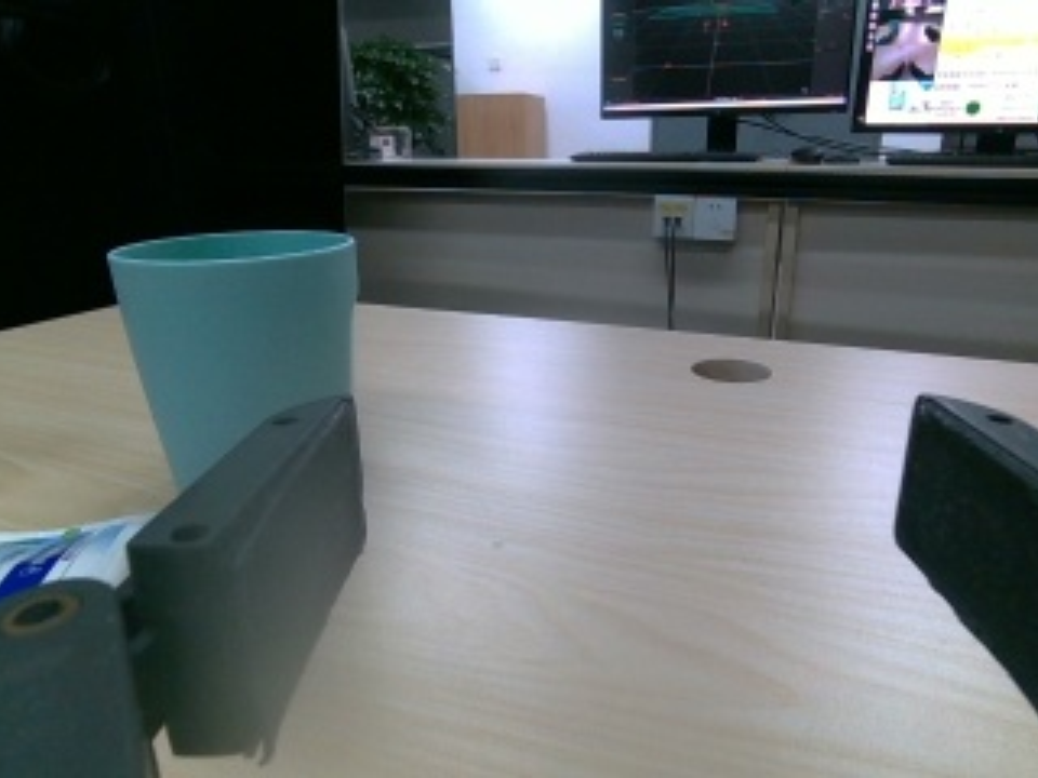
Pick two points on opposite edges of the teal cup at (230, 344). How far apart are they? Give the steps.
True span ≈ 7.5 cm
Edge pixels: (141, 370), (353, 310)
Span in the image = sqrt((353 - 141)^2 + (370 - 310)^2) = 220 px
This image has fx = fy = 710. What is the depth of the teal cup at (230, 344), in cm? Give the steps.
Depth = focal length * true span / span in the image = 710 * 7.5 / 220 = 24.2 cm
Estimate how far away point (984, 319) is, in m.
1.337
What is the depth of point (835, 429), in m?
0.354
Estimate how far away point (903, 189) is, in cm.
109.9
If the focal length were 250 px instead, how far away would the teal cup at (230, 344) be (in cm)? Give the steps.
Depth = focal length * true span / span in the image = 250 * 7.5 / 220 = 8.5 cm
